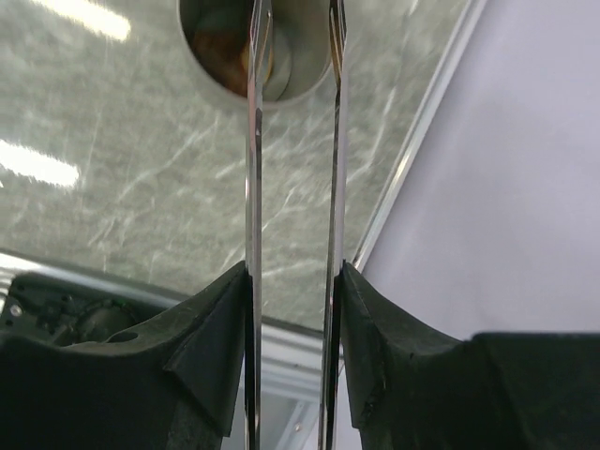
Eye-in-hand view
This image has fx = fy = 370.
farther from camera (point (41,99) vs point (387,212)):
point (387,212)
farther from camera (point (74,183) vs point (162,414)):
point (74,183)
farther from camera (point (368,363) vs point (47,191)):
point (47,191)
the grey lunch box canister @ (300,66) camera range:
38.9 centimetres
